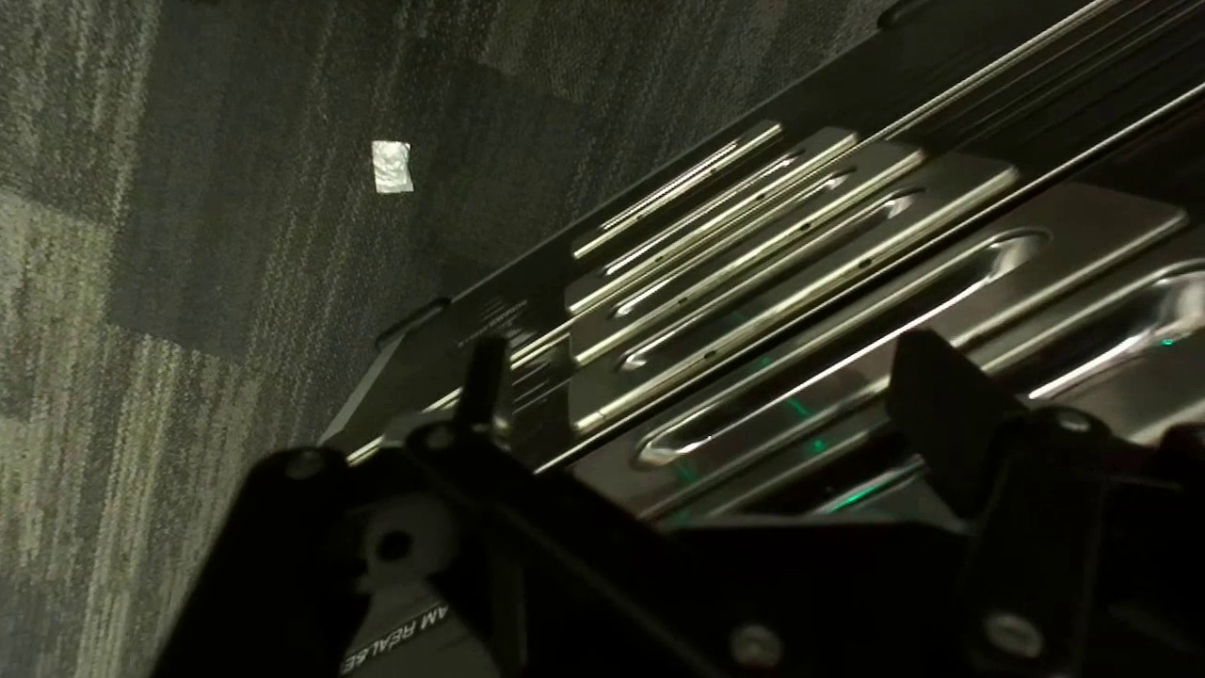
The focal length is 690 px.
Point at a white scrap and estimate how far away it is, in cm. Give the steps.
Position in the image: (393, 167)
Edge pixels: (390, 140), (394, 193)
Size in the image = √((394 − 390)² + (193 − 140)²) = 53 px
Actual size ≈ 7.0 cm
Depth = focal length × actual size / size in the image = 690 × 7.0 / 53 = 91.1 cm
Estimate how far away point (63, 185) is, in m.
0.950
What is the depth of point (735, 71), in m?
0.909
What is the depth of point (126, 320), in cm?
100.0
